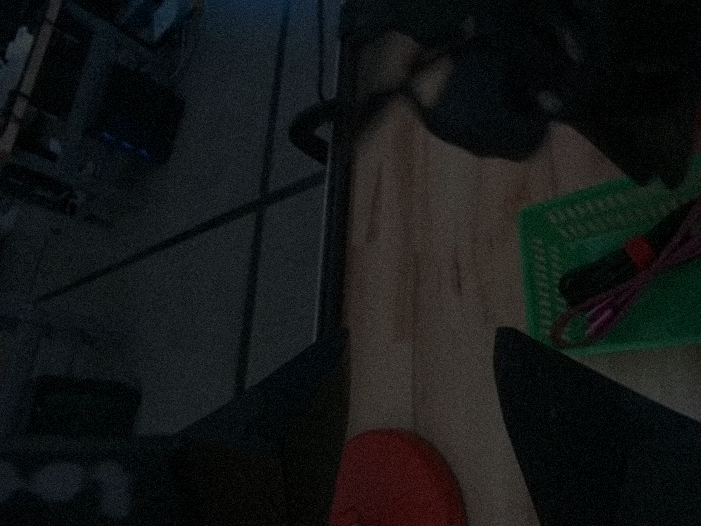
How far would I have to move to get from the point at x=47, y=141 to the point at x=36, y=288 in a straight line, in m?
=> About 2.01 m
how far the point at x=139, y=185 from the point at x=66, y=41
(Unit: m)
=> About 1.00 m
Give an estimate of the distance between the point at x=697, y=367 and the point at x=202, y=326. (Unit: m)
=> About 2.38 m
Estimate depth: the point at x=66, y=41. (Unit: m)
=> About 3.21 m
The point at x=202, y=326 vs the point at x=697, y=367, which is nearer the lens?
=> The point at x=697, y=367
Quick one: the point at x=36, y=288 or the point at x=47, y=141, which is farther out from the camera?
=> The point at x=36, y=288
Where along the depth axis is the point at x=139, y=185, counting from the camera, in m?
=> About 3.60 m
